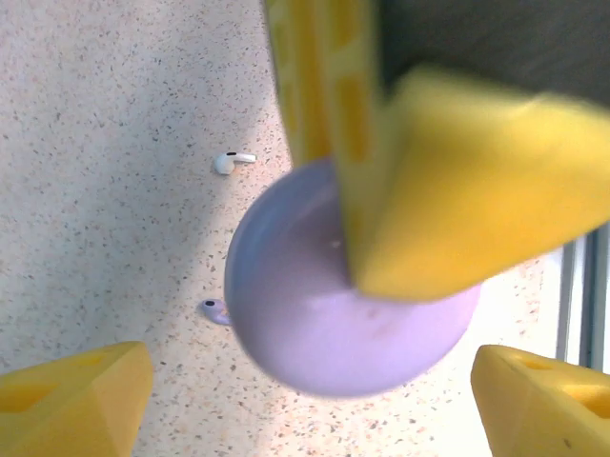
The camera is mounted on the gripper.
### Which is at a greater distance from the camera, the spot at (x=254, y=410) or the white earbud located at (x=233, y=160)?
The farther one is the white earbud located at (x=233, y=160).

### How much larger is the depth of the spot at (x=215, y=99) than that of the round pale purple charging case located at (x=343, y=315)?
10.5 inches, approximately.

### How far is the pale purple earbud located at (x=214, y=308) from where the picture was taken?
I'd say 9.9 inches.

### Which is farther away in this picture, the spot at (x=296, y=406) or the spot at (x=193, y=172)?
The spot at (x=193, y=172) is farther.

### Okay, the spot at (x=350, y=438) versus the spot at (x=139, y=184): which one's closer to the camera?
the spot at (x=350, y=438)

